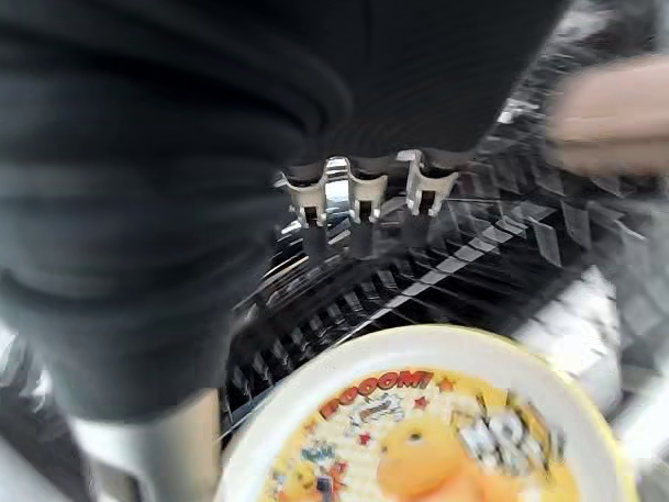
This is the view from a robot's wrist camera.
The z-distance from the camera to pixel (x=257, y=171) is 2.4 in.
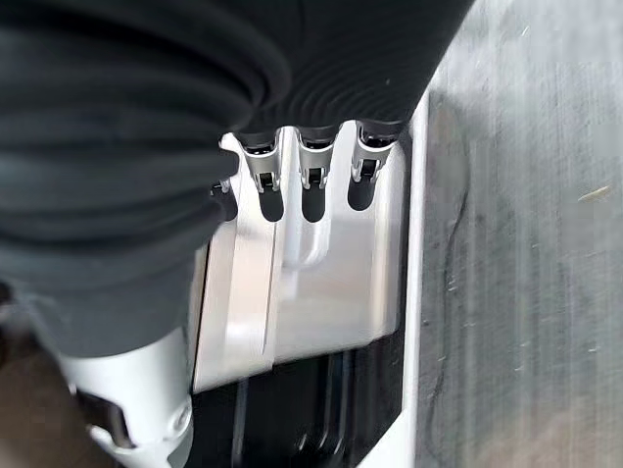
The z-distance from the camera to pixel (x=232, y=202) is 5.7 in.
